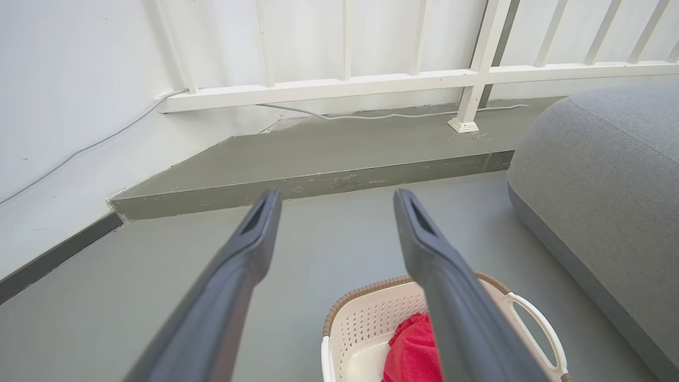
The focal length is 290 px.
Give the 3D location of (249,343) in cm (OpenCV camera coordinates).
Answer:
(-15.7, 26.5, 49.0)

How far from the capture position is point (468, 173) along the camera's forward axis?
83.0 cm

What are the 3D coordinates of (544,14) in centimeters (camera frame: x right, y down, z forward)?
(63.7, -54.9, 86.4)

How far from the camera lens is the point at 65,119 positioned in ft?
1.645

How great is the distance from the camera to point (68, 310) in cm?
51.6

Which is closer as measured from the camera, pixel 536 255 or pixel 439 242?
pixel 439 242

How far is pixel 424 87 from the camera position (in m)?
0.761

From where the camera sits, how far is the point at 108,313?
0.515m

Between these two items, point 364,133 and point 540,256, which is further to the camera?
point 364,133

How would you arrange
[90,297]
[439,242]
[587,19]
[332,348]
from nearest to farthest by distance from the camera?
[439,242]
[332,348]
[90,297]
[587,19]

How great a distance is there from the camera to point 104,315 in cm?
51.3

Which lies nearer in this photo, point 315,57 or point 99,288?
point 99,288

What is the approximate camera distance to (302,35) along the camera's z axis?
2.737 ft

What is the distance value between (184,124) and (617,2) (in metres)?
1.188

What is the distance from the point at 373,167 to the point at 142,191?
0.574 meters

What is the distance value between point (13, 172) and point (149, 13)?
0.403 meters

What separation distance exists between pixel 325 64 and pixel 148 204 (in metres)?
0.663

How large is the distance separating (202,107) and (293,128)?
29.5 cm

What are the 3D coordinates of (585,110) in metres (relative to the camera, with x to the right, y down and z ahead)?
(0.424, -0.139, 0.488)

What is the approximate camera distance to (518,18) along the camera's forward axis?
87.9 cm

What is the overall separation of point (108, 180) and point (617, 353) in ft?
3.449

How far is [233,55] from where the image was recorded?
29.72 inches

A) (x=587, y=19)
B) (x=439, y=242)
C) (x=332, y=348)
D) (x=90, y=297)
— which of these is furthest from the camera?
(x=587, y=19)
